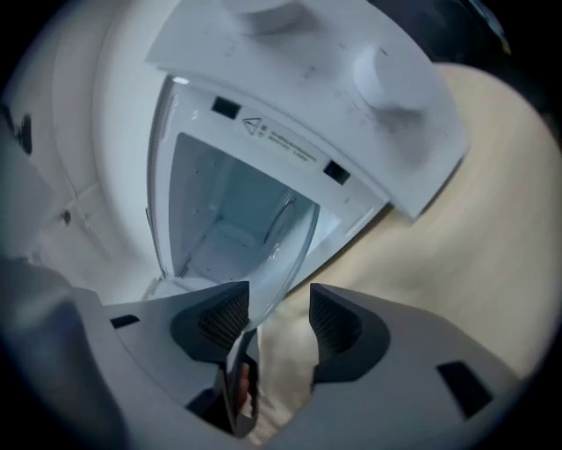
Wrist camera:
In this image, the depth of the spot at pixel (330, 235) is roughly 14.5 centimetres.
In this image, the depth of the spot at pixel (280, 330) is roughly 20.8 centimetres.
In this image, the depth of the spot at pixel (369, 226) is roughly 14.9 centimetres.
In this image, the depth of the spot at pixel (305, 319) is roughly 17.3 centimetres.
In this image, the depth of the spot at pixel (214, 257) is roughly 32.8 centimetres.
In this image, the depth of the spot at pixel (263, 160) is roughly 10.1 centimetres.
